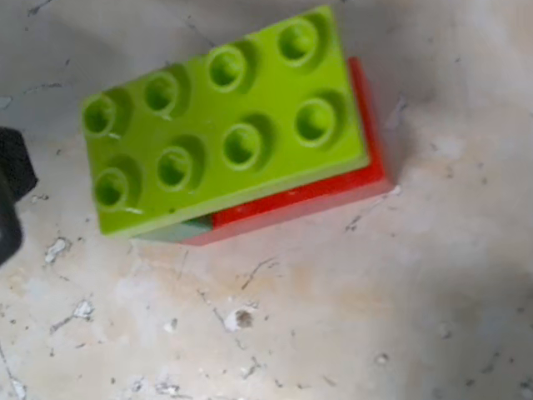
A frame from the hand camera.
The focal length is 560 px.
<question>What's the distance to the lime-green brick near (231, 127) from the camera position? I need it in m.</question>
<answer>0.114</answer>
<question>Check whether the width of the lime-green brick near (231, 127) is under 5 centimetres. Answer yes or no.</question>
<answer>Yes</answer>
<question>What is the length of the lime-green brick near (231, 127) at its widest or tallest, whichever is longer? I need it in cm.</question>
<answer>6.0</answer>
